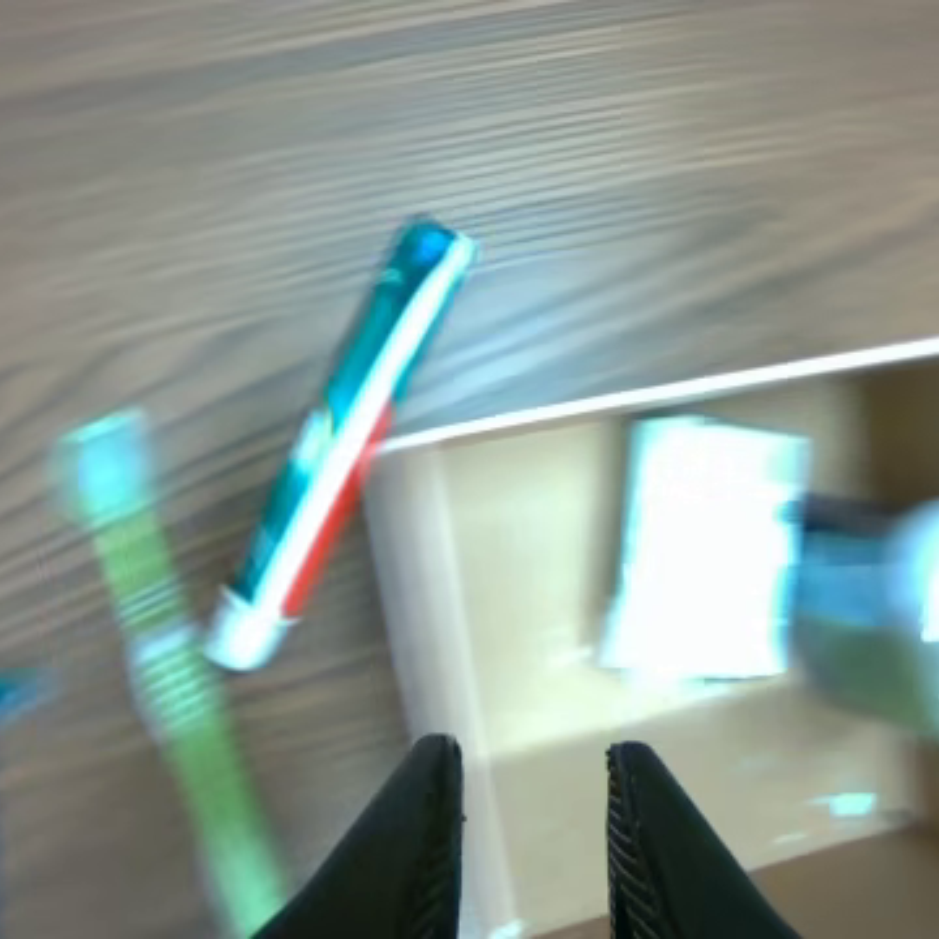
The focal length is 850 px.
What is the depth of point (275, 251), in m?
0.292
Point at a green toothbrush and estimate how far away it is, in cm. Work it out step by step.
Position in the image: (105, 452)
Edge pixels: (134, 690), (209, 666)
Apparent span = √((209 - 134)² + (690 - 666)²) = 79 px
Actual span ≈ 2.5 cm
Distance from the camera = focal length · actual span / apparent span = 850 · 2.5 / 79 = 26.9 cm
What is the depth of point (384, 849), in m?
0.068
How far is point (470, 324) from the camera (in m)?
0.307
